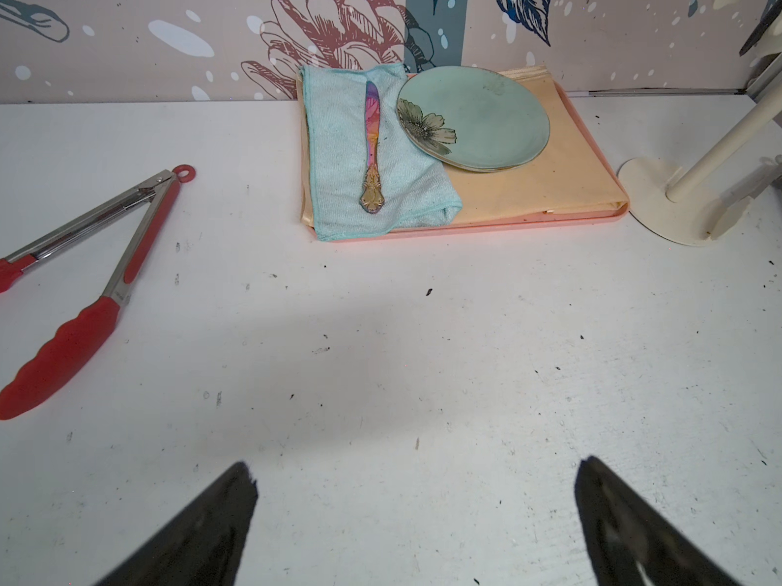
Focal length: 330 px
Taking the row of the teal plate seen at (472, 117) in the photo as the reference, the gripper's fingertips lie below it.
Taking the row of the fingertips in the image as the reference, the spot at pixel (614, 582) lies below it.
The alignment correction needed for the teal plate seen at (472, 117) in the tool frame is 8cm to the right and 8cm up.
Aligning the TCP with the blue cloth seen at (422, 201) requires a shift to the right.
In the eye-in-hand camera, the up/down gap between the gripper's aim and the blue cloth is 1cm up.
